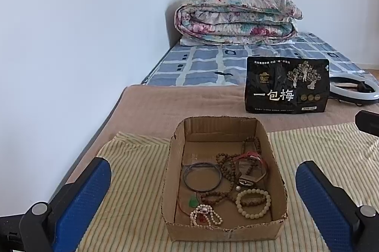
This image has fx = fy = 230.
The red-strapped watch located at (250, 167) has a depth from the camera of four hundred eighteen millimetres.
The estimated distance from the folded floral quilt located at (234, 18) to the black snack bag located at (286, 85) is eight hundred millimetres.
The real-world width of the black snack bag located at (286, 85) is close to one hundred fifty millimetres.
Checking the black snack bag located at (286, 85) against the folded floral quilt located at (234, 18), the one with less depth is the black snack bag.
